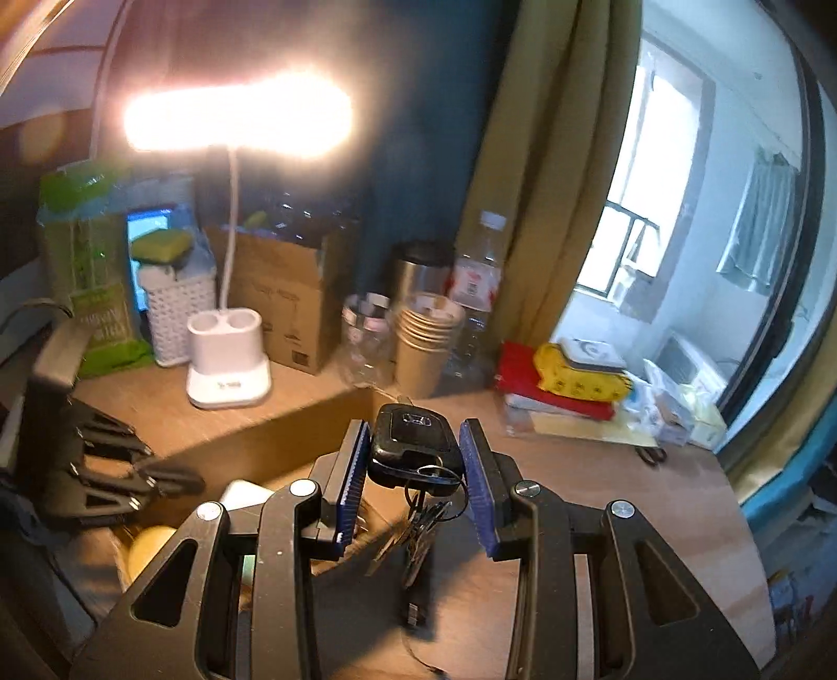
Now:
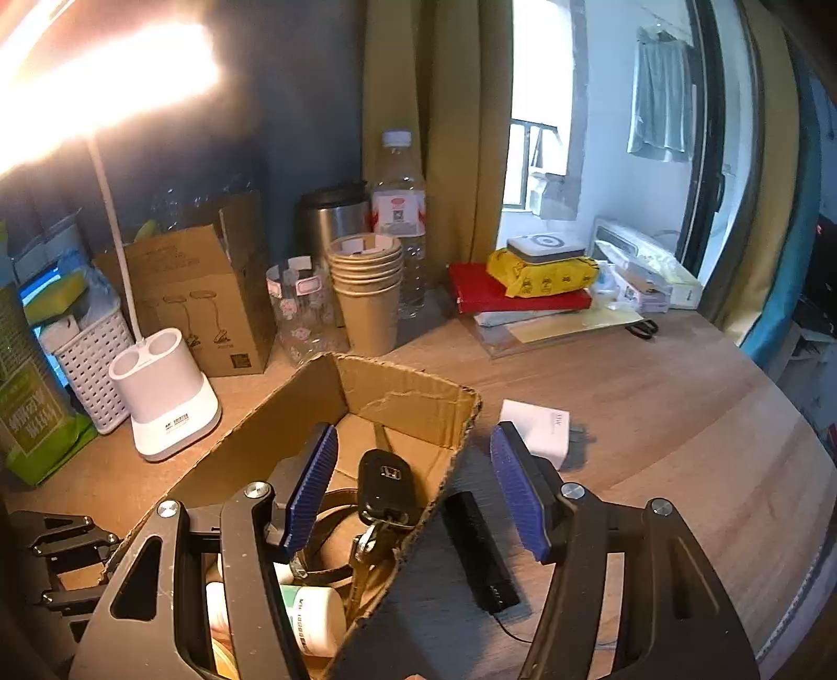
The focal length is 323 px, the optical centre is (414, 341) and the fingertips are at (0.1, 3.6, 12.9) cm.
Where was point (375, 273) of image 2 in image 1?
[433, 335]
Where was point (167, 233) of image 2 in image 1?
[275, 234]
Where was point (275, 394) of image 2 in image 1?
[320, 402]
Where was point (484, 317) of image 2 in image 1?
[514, 399]
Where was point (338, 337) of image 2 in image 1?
[387, 371]
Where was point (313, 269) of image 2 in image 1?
[386, 308]
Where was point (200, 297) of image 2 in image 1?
[285, 296]
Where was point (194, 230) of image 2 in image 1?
[298, 247]
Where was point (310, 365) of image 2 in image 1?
[354, 390]
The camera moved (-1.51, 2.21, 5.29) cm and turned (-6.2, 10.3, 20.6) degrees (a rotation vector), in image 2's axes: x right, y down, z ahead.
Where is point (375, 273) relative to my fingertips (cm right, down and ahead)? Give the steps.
Match in image 1: (433, 335)
Lens distortion: small
Without the rotation = (433, 335) rotated by (6.2, -10.3, -20.6) degrees = (366, 304)
Shift in y = 304 - 273 = 31 px
Pixels from centre = 304 - 341 = -37 px
Depth = (focal length · move down - pixels from centre · move ahead) / shift = (323 · 2.21 - (-37) · 5.29) / 31 = (713.83 - (-195.73)) / 31 = 909.56 / 31 = 29.3 cm
Right of the camera = (x - centre x) · depth / focal length = (375 - 414) · 29.3 / 323 = -3.5 cm
Down from the camera = (y - centre y) · depth / focal length = (273 - 341) · 29.3 / 323 = -6.2 cm
From the fingertips = (right, down, depth) - fingertips = (-3.5, -6.2, 29.3) - (0.1, 3.6, 12.9) = (-3.6, -9.8, 16.4) cm
Between the fingers? no
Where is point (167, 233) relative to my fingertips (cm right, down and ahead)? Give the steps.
Match in image 1: (275, 234)
Lens distortion: too large to triangulate
Estimated depth ≈ 19.8 cm
Right of the camera ≈ -20.5 cm
Down from the camera ≈ -9.0 cm
From the fingertips = (right, down, depth) - fingertips = (-20.5, -9.0, 19.8) - (0.1, 3.6, 12.9) = (-20.6, -12.6, 6.9) cm
Between the fingers? no
